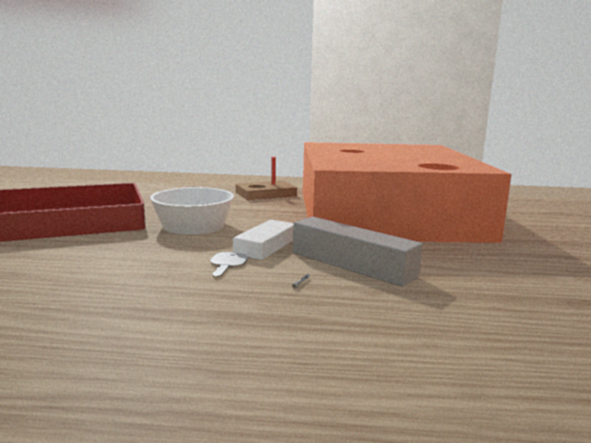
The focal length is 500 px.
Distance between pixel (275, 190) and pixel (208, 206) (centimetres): 17.5 centimetres
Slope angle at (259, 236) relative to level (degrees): 0°
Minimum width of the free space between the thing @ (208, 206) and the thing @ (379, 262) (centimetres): 8.7 centimetres
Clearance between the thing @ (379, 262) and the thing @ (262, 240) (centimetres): 1.4 centimetres
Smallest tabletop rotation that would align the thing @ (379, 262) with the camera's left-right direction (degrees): 40°
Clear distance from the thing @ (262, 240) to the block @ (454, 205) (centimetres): 1.5 centimetres
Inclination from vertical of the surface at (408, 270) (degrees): 0°
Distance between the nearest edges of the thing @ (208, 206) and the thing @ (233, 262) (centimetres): 6.2 centimetres
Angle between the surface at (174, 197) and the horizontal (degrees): 72°
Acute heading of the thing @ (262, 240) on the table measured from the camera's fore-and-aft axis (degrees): 25°
